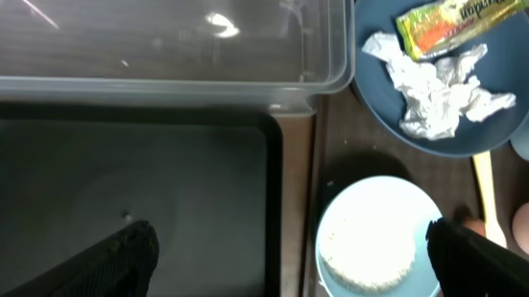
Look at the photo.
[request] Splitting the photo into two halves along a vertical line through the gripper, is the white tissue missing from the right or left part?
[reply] Left.
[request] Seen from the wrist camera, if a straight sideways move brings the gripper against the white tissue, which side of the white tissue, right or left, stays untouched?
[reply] Right.
